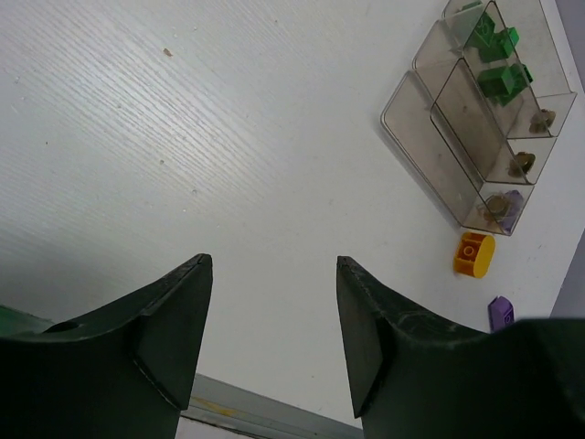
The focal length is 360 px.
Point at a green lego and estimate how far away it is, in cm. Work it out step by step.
Pixel: (496, 81)
Edges: (493, 69), (499, 96)
Size in pixels = sqrt((499 - 493)^2 + (96 - 69)^2) = 28 px
Actual size ≈ 3.6 cm
Distance from the camera = focal length * actual size / size in pixels = 360 * 3.6 / 28 = 46.3 cm
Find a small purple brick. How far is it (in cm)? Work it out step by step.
Pixel: (500, 310)
Edges: (489, 315), (513, 311)
Size in pixels = sqrt((513 - 489)^2 + (315 - 311)^2) = 24 px
Actual size ≈ 3.9 cm
Distance from the camera = focal length * actual size / size in pixels = 360 * 3.9 / 24 = 58.5 cm
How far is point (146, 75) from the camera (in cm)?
25.8
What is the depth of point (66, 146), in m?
0.24
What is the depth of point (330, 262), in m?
0.38
